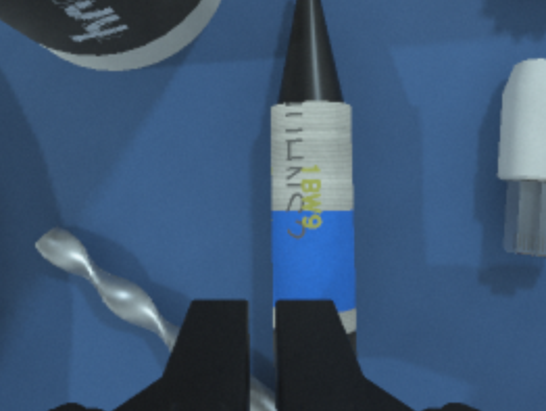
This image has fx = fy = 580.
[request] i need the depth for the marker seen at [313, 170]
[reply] 0.113 m
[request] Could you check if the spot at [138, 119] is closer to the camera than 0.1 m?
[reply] no
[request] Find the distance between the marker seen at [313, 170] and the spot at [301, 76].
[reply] 0.019 m
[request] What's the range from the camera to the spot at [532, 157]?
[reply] 0.116 m
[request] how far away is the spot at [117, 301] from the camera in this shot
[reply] 0.124 m
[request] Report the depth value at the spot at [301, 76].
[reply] 0.115 m
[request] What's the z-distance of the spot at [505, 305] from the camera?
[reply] 0.130 m
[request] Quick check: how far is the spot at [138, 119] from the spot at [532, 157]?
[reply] 0.084 m
